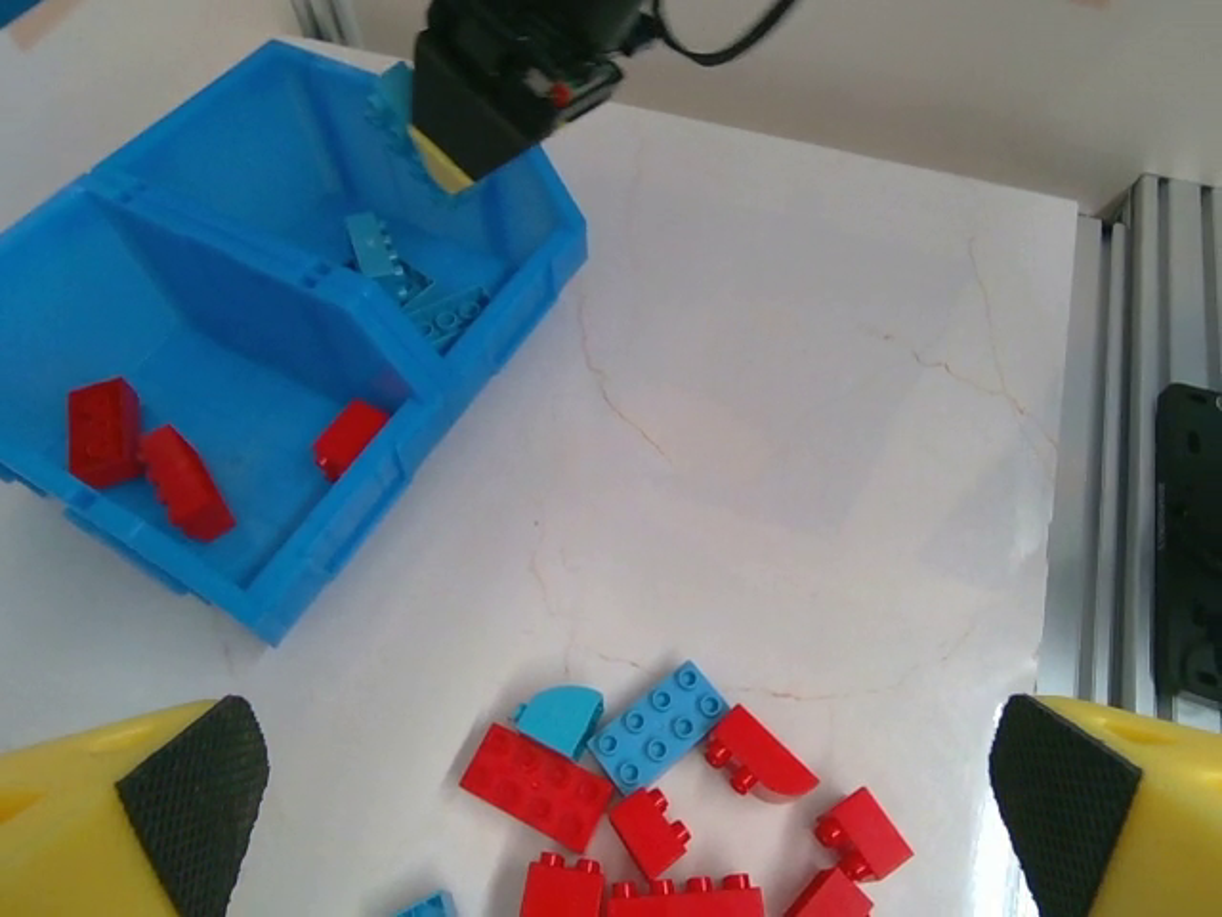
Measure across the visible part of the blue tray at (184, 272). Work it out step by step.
Actual span ≈ 24.8 cm
Edges: (93, 172), (433, 444)
Span in pixels = sqrt((433 - 93)^2 + (444 - 172)^2) = 435 px
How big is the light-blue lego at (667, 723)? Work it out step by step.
Actual span ≈ 6.3 cm
Edges: (606, 773), (711, 688)
Span in pixels = sqrt((711 - 606)^2 + (773 - 688)^2) = 135 px
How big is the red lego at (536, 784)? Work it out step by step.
Actual span ≈ 6.3 cm
Edges: (478, 752), (599, 820)
Span in pixels = sqrt((599 - 478)^2 + (820 - 752)^2) = 139 px
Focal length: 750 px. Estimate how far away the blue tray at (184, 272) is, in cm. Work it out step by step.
Depth = focal length * actual span / span in pixels = 750 * 24.8 / 435 = 42.8 cm
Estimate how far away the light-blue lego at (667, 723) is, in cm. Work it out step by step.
Depth = focal length * actual span / span in pixels = 750 * 6.3 / 135 = 35.0 cm
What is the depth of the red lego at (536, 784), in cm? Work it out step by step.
Depth = focal length * actual span / span in pixels = 750 * 6.3 / 139 = 34.0 cm
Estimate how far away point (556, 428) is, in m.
0.460
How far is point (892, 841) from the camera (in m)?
0.312
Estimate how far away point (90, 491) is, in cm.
31.6
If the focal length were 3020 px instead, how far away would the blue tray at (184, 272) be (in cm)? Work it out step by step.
Depth = focal length * actual span / span in pixels = 3020 * 24.8 / 435 = 172.2 cm
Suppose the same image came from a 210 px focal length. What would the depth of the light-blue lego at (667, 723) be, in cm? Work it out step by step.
Depth = focal length * actual span / span in pixels = 210 * 6.3 / 135 = 9.8 cm
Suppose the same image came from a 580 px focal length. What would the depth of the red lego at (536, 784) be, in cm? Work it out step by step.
Depth = focal length * actual span / span in pixels = 580 * 6.3 / 139 = 26.3 cm
